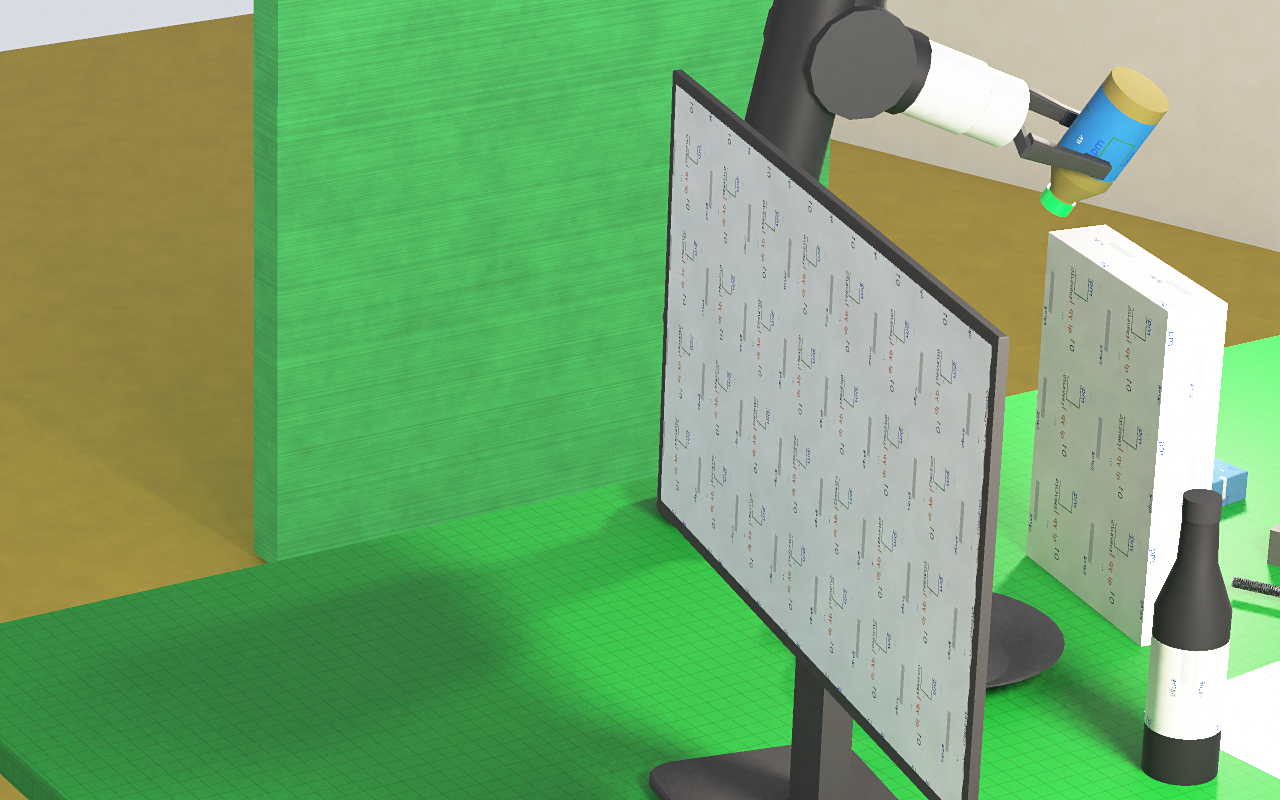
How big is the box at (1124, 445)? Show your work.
True size ≈ 31.6 cm
Edge pixels: (1112, 623), (1139, 246)
Size in pixels = √((1139 − 1112)² + (623 − 246)²) = 378 px
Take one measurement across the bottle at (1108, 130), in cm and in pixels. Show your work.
True size ≈ 14.6 cm
Edge pixels: (1049, 210), (1147, 79)
Size in pixels = √((1147 − 1049)² + (210 − 79)²) = 164 px
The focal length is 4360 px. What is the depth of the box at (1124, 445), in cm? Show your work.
Distance = focal length × true size ÷ size in pixels = 4360 × 31.6 ÷ 378 = 364.5 cm
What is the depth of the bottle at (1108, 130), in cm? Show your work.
Distance = focal length × true size ÷ size in pixels = 4360 × 14.6 ÷ 164 = 388.1 cm
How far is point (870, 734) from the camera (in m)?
3.12
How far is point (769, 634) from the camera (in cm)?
360.8
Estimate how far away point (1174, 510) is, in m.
3.57
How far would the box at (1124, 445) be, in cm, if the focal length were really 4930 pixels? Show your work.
Distance = focal length × true size ÷ size in pixels = 4930 × 31.6 ÷ 378 = 412.1 cm
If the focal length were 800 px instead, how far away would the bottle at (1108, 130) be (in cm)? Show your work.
Distance = focal length × true size ÷ size in pixels = 800 × 14.6 ÷ 164 = 71.2 cm
